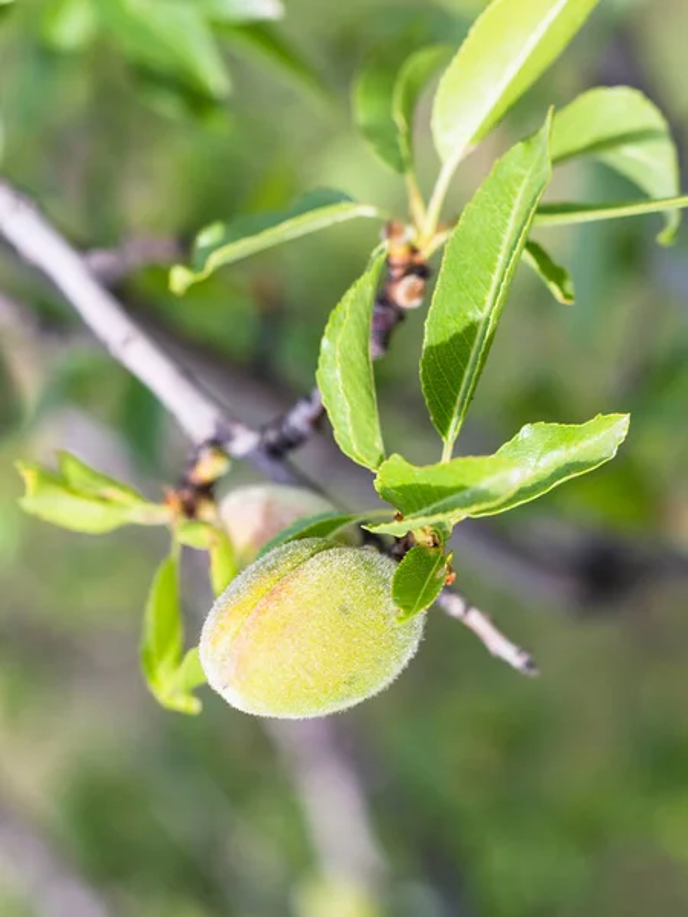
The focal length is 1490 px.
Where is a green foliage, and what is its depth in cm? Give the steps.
Position in the image: (479, 281)
Endpoints: (445, 456), (546, 123)
Size in the image = √((546 − 445)² + (456 − 123)²) = 348 px
Real size ≈ 5.1 cm
Depth = focal length × real size ÷ size in the image = 1490 × 5.1 ÷ 348 = 21.8 cm
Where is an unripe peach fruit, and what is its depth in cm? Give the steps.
Position in the image: (308, 631)
Endpoints: (202, 664), (424, 615)
Size in the image = √((424 − 202)² + (664 − 615)²) = 227 px
Real size ≈ 3.3 cm
Depth = focal length × real size ÷ size in the image = 1490 × 3.3 ÷ 227 = 21.7 cm
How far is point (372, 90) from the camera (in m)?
0.286
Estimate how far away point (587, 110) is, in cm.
25.5
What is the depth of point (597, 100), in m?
0.254
